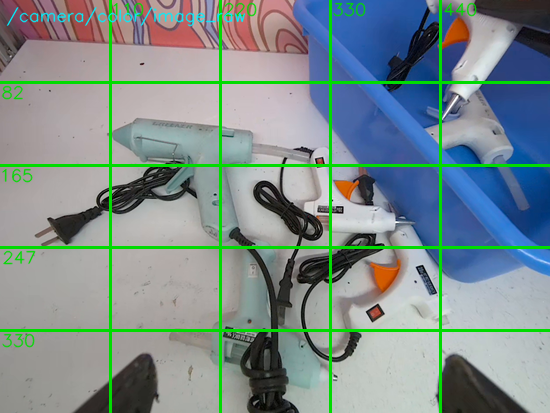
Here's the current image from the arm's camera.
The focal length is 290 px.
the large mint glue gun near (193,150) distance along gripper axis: 0.261 m.
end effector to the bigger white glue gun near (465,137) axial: 0.328 m.
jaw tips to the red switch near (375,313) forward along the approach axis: 0.140 m.
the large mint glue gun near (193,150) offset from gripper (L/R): Left 0.116 m.
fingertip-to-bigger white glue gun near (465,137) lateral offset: Right 0.227 m.
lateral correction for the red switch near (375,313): Right.
